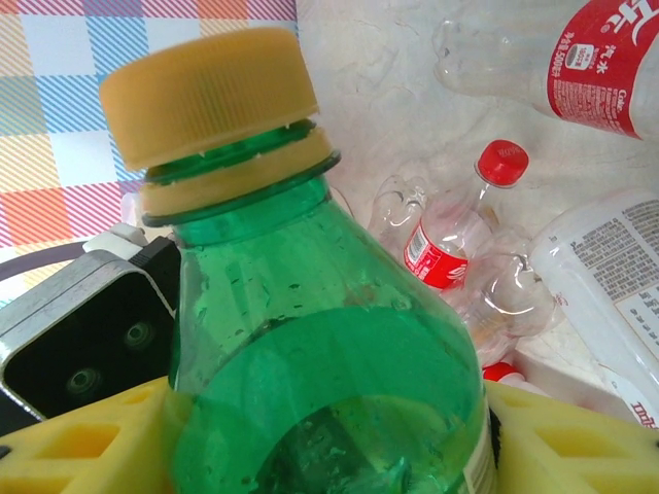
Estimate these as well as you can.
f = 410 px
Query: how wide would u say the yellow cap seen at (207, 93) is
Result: ~14mm
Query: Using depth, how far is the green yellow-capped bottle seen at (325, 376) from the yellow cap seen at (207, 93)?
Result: ~43mm
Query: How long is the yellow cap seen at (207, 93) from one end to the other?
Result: ~31mm
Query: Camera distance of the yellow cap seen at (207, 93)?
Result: ~55mm
